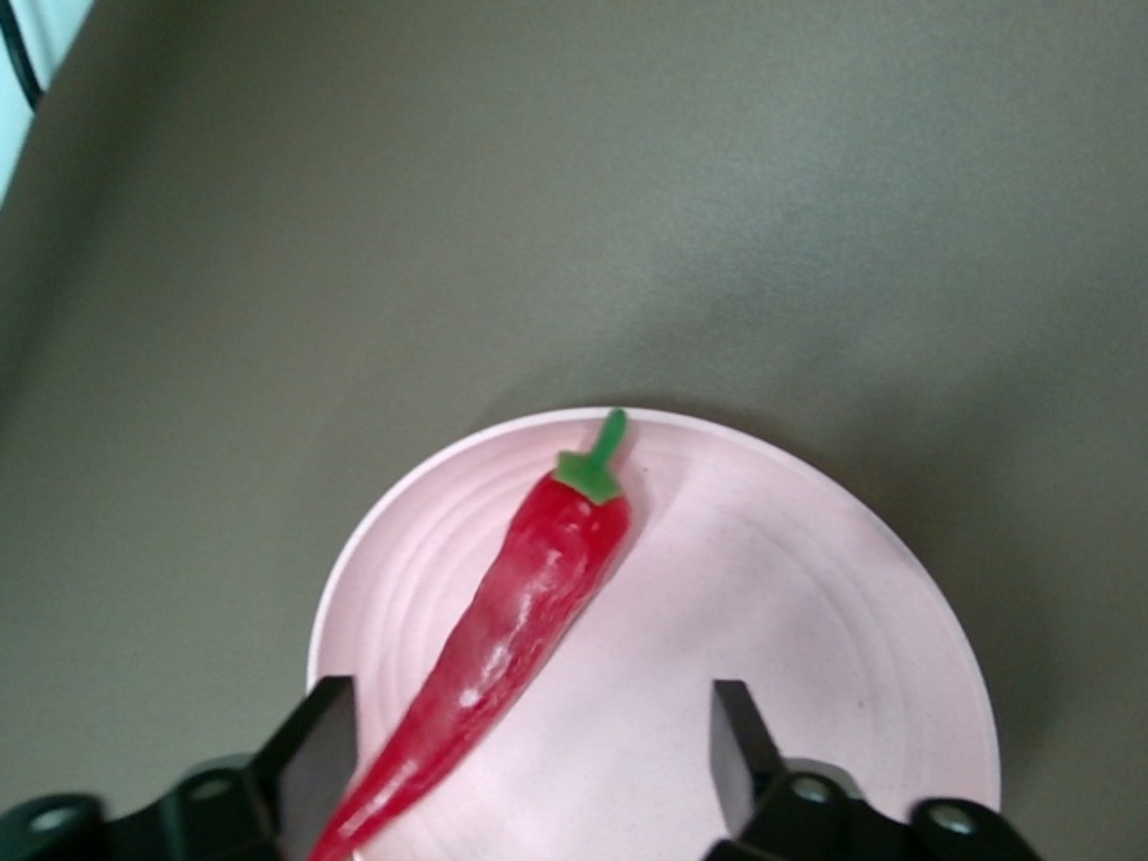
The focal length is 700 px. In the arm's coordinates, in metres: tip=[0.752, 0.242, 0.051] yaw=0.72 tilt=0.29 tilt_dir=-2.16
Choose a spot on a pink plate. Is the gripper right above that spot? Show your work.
Pink plate: at (759, 574)
Going straight down, the gripper lands at: (594, 610)
Gap right in the picture ≈ 0.049 m
Gap up in the picture ≈ 0.015 m
Picture right, in the arm's axes = (cos(yaw), sin(yaw)) = (cos(0.72), sin(0.72)) = (0.752, 0.659)
Picture up, in the arm's axes = (-sin(yaw), cos(yaw)) = (-0.659, 0.752)
Move = gap right × picture right + gap up × picture up = 0.049 × (0.752, 0.659) + 0.015 × (-0.659, 0.752) = (0.027, 0.044) m
Target = tip + move = (0.752, 0.242) + (0.027, 0.044) = (0.779, 0.286) m
Distance to move = √(0.027² + 0.044²) = 0.052 m
Lined up (within 0.02 m)? 0.052 ≥ 0.02, so no
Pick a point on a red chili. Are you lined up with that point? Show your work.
Red chili: at (571, 521)
Going straight down, the gripper lands at: (594, 610)
Gap right in the picture ≈ 0.002 m
Gap up in the picture ≈ 0.037 m
Picture right, in the arm's axes = (cos(yaw), sin(yaw)) = (cos(0.72), sin(0.72)) = (0.752, 0.659)
Picture up, in the arm's axes = (-sin(yaw), cos(yaw)) = (-0.659, 0.752)
Move = gap right × picture right + gap up × picture up = 0.002 × (0.752, 0.659) + 0.037 × (-0.659, 0.752) = (-0.023, 0.029) m
Target = tip + move = (0.752, 0.242) + (-0.023, 0.029) = (0.729, 0.271) m
Distance to move = √((-0.023)² + 0.029²) = 0.037 m
Lined up (within 0.02 m)? 0.037 ≥ 0.02, so no
